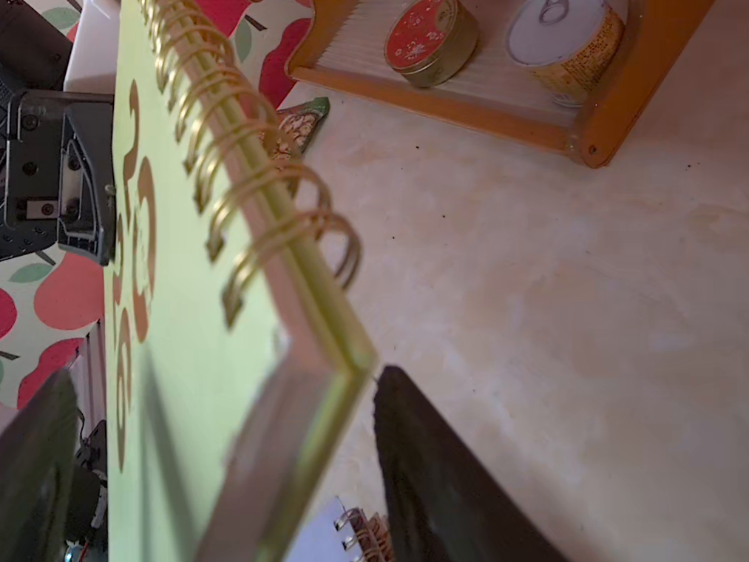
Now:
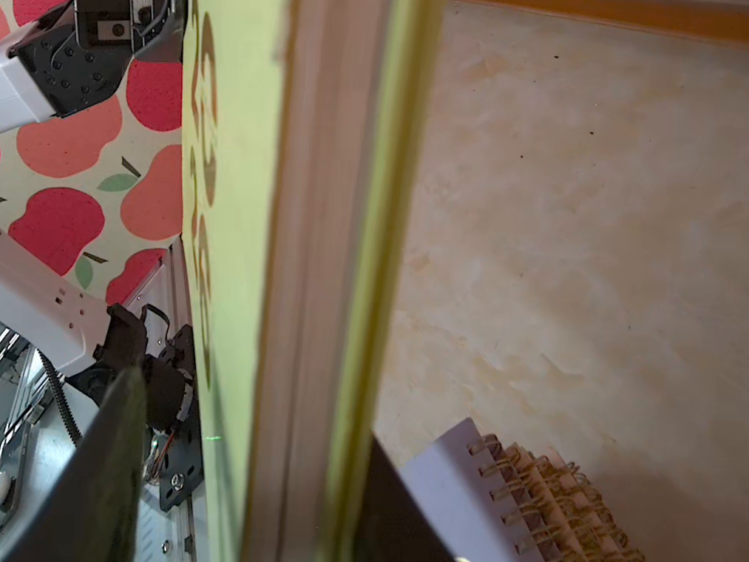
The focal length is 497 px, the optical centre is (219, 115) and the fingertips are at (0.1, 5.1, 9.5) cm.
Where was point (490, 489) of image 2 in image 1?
[351, 560]
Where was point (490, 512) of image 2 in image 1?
out of view
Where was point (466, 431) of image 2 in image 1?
[334, 508]
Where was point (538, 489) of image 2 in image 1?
[392, 554]
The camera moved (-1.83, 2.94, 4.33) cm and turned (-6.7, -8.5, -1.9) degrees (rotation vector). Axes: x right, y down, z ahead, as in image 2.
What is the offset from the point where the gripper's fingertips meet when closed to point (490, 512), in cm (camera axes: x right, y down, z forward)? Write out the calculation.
In image 1: out of view, so can't triangulate
Estimated depth ≈ 20.3 cm
Right of the camera ≈ 11.0 cm
Down from the camera ≈ 15.2 cm
Offset = (right, down, depth) − fingertips = (11.0, 15.2, 20.3) − (0.1, 5.1, 9.5) = (10.9, 10.1, 10.8) cm
Between the fingers? no
